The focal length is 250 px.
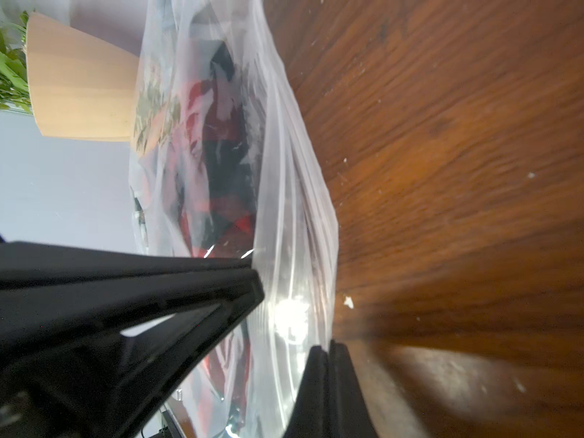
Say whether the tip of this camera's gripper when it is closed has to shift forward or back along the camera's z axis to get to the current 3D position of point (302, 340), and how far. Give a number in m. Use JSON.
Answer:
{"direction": "forward", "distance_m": 0.041}

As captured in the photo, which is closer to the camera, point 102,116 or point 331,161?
point 331,161

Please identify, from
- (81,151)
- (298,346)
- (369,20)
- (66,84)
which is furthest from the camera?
(81,151)

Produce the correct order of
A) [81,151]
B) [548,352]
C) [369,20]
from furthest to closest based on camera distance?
[81,151] → [369,20] → [548,352]

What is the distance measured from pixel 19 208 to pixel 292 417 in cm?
87.1

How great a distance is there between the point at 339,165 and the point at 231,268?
6.4 cm

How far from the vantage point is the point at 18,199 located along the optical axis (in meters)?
0.629

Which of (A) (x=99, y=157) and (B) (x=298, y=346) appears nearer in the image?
(B) (x=298, y=346)

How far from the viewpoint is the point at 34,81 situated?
0.432 meters

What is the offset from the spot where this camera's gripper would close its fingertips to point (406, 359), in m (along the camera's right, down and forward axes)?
(0.033, -0.001, -0.003)

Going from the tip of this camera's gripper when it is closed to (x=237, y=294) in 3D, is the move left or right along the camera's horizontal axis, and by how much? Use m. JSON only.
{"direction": "left", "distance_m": 0.034}

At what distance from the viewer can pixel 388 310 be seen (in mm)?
96

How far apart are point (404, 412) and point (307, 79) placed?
14.1cm

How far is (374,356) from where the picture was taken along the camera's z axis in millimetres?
102

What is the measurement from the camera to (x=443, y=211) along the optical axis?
0.249 ft

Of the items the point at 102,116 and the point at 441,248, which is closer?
the point at 441,248

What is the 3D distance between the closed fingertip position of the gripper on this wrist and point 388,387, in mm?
31

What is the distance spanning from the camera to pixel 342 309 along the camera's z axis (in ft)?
0.381

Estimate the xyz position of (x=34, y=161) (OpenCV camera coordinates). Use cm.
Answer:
(-63.0, -13.2, 64.5)

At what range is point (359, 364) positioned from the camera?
4.28 inches

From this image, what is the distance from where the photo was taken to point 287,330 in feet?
0.458

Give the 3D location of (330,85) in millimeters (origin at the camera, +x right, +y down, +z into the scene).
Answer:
(18, -57, 111)

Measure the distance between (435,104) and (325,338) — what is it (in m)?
0.108

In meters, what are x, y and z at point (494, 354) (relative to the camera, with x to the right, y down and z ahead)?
(0.059, 0.037, 0.068)

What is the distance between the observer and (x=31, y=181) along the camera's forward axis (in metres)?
0.642

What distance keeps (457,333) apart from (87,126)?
25.31 inches

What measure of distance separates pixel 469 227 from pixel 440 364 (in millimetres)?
45
